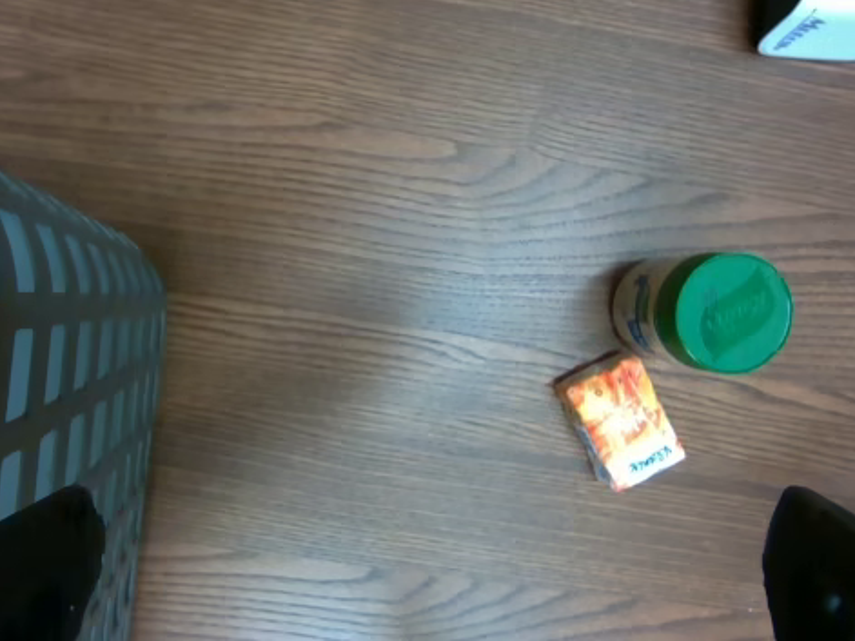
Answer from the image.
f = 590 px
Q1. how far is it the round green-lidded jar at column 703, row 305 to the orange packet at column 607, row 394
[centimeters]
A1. They're about 8.4 cm apart.

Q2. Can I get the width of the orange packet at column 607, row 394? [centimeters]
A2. Roughly 5.3 cm.

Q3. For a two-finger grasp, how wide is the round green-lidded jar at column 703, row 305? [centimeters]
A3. My estimate is 5.9 cm.

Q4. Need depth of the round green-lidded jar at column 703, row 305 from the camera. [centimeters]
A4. I'd estimate 30.9 cm.

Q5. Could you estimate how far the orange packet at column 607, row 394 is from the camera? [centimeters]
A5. 36.5 cm or so.

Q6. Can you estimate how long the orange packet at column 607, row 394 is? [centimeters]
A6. Around 8.0 cm long.

